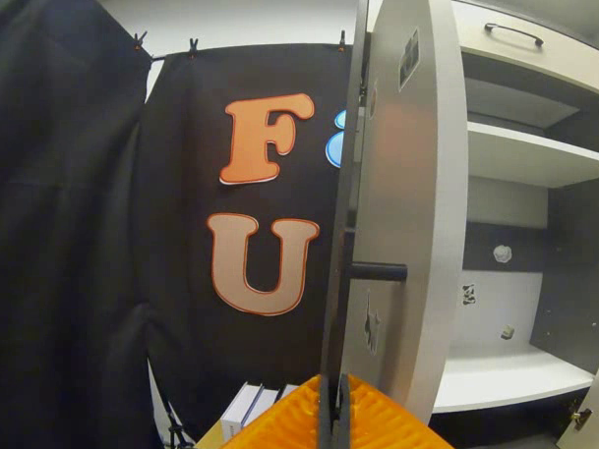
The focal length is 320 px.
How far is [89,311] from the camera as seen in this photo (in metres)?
0.686

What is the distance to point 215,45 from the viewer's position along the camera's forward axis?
35.41 inches

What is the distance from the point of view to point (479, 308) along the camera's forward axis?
1.983 feet

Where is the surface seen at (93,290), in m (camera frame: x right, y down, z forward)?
(-0.565, 0.198, 0.707)

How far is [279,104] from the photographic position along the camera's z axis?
2.790 feet

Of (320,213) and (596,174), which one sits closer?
(596,174)

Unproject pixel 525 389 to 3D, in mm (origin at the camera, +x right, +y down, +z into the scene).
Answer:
(365, 317, 352)

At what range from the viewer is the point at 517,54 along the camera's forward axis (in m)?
0.325

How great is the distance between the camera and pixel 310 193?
0.821 metres

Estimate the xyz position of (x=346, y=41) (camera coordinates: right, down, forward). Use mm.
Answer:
(133, -673, 850)

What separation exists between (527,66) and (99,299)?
43.78 inches

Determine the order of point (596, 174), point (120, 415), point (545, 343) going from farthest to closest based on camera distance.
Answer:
1. point (120, 415)
2. point (545, 343)
3. point (596, 174)

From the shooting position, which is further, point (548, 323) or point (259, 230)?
point (259, 230)

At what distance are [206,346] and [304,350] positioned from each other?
29.6 cm

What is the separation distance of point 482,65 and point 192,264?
34.37 inches

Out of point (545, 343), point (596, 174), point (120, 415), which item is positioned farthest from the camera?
point (120, 415)

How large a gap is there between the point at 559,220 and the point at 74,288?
47.01 inches

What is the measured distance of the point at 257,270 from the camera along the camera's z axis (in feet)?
2.716

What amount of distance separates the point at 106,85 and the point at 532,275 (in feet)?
4.138

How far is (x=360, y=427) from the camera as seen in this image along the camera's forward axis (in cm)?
8.1

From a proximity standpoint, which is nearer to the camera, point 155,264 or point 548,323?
point 548,323

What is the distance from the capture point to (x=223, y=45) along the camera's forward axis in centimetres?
89.6

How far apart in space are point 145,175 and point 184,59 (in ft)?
1.607
